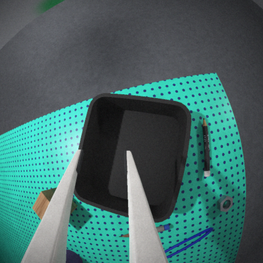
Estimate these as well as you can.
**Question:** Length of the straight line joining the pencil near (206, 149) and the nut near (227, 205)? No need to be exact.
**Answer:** 11 centimetres

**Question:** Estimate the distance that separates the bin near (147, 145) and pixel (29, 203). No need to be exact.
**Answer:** 32 centimetres

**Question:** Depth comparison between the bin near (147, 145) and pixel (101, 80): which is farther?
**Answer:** Pixel (101, 80)

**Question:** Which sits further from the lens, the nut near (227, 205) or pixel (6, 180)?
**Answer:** Pixel (6, 180)

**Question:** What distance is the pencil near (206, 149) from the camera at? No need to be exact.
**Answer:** 18 centimetres

